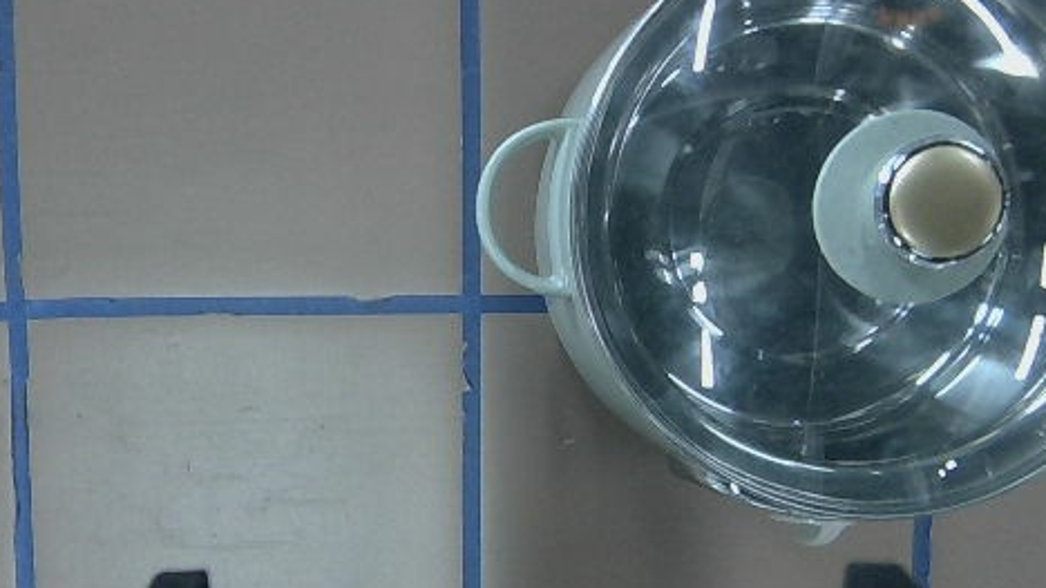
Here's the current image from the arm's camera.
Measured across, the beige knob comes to 1.4 in.
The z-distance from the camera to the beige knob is 13.4 in.
